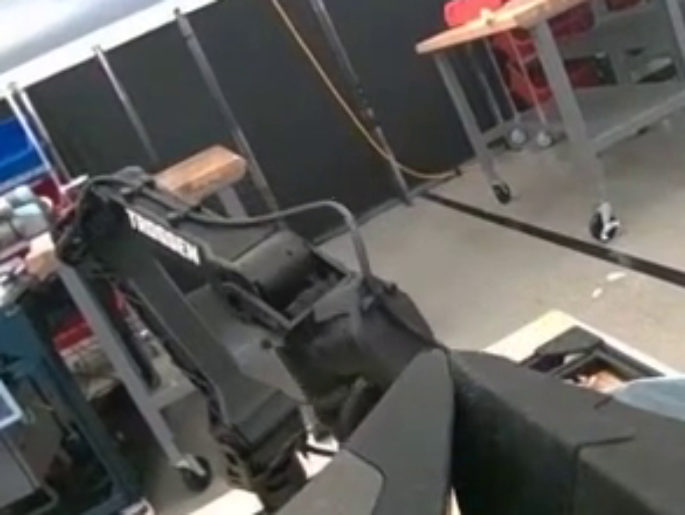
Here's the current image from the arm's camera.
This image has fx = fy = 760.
How far away does the surface at (111, 143) sit from the point where this was shot? Answer: 14.7 feet
When you look at this picture and think about how far things are from the camera, which would you say is nearer, the surface at (557, 19) or the surface at (59, 485)? Answer: the surface at (59, 485)
How far away does the surface at (627, 268) sit from the point where this was shot? Answer: 9.3 feet
